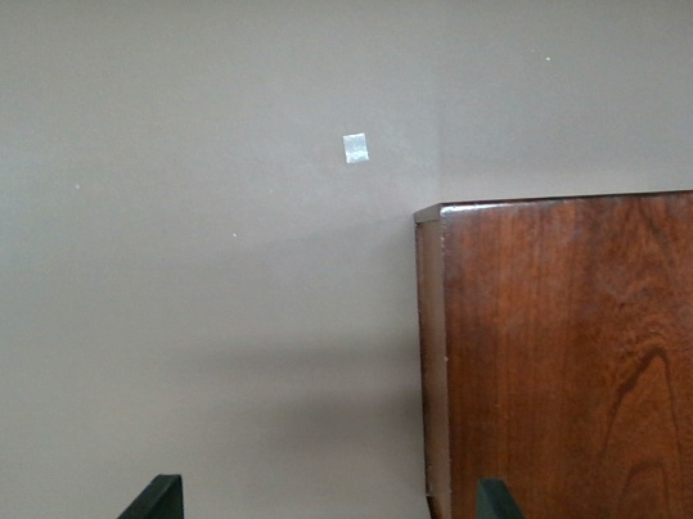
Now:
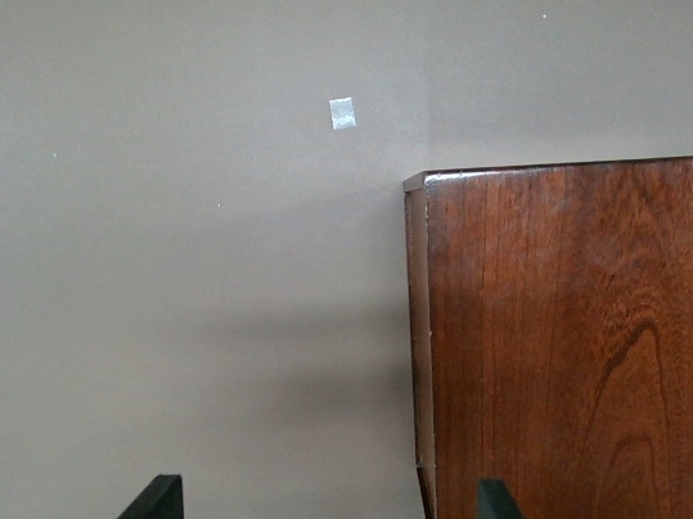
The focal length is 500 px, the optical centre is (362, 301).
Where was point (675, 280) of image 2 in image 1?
[683, 308]
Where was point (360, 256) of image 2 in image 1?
[371, 285]
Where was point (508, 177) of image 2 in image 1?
[521, 209]
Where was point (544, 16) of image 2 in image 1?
[547, 58]
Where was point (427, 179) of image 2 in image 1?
[443, 210]
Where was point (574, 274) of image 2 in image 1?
[584, 302]
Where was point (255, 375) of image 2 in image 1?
[266, 402]
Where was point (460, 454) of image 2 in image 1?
[476, 479]
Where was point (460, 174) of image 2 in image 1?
[475, 205]
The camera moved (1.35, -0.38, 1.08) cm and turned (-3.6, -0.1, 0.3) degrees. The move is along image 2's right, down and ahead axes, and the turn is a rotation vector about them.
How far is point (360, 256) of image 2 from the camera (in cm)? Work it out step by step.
Same point in image 1: (371, 285)
Lens distortion: small
With the camera's turn undone = (371, 285) rotated by (3.6, 0.1, -0.3) degrees = (372, 253)
Disparity in x = 372 - 360 = 12 px
Pixels from centre = 372 - 362 = 10 px
Depth = (focal length * move right - pixels from centre * move ahead) / disparity = (500 * 1.35 - 10 * 1.08) / 12 = (675 - 10.8) / 12 = 664.2 / 12 = 55.4 cm
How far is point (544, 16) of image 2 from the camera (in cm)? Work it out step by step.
Same point in image 1: (547, 58)
Lens distortion: small
With the camera's turn undone = (547, 58) rotated by (3.6, 0.1, -0.3) degrees = (553, 17)
Disparity in x = 553 - 544 = 9 px, too small to triangulate
Depth by eye ~ 50.8 cm
